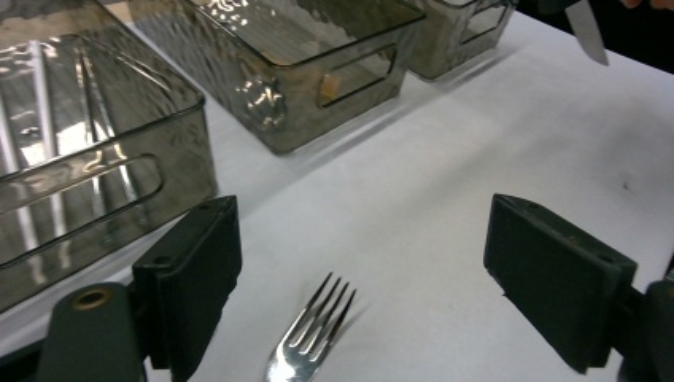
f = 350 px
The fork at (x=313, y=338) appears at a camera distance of 18.3 cm.
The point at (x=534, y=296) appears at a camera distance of 8.1 cm.
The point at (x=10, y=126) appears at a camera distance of 24.9 cm.
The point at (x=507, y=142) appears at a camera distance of 30.9 cm.
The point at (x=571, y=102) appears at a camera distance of 36.6 cm.
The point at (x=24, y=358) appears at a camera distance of 5.6 cm.
